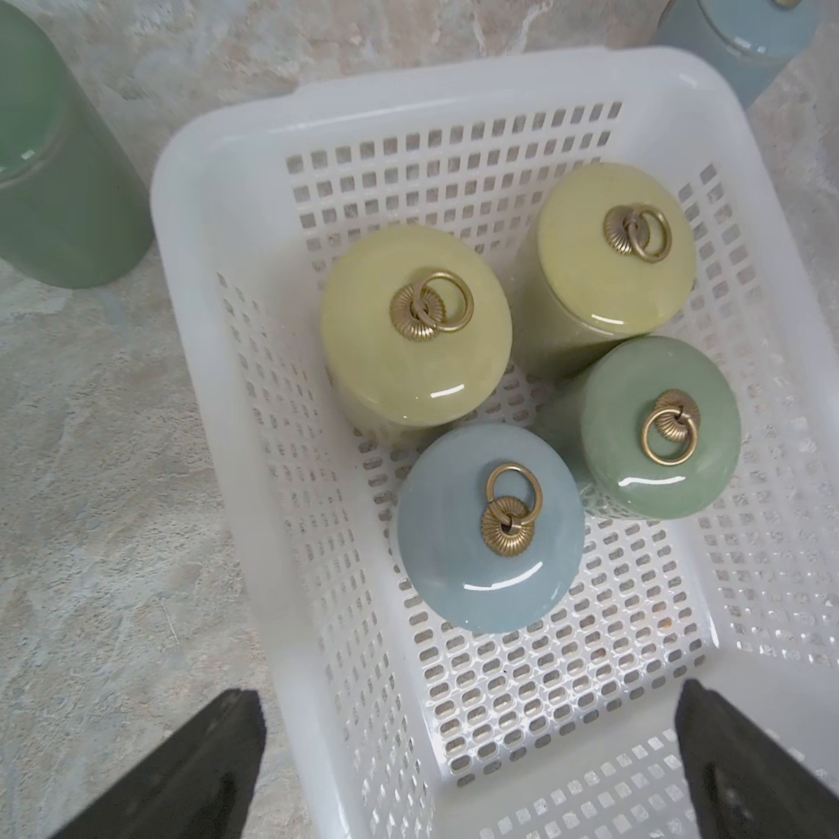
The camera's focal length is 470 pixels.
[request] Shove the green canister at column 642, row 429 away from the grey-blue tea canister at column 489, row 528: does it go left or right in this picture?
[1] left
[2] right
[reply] 2
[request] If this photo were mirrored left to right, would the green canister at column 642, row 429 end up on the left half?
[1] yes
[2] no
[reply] 1
